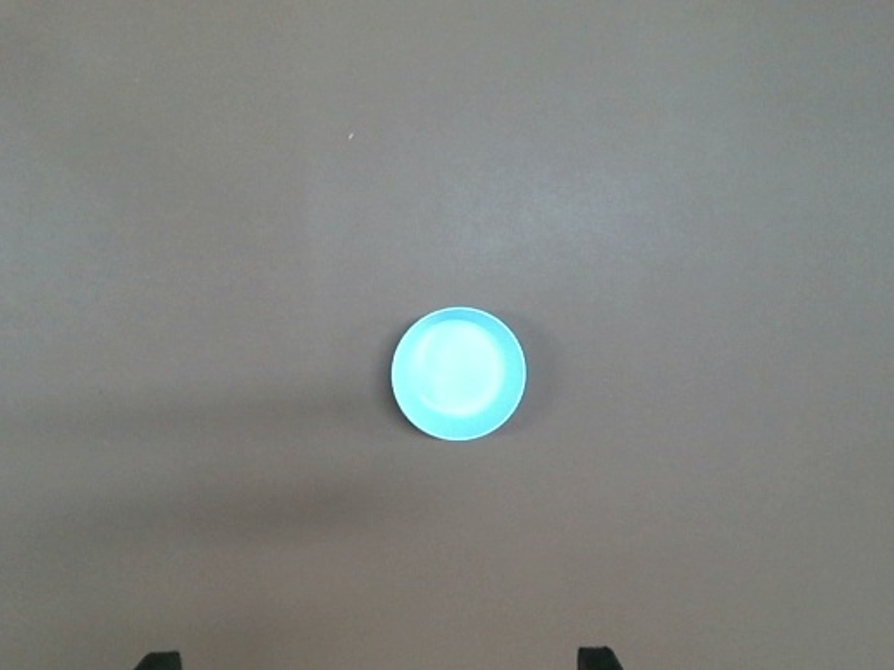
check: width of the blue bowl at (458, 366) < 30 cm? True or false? True.
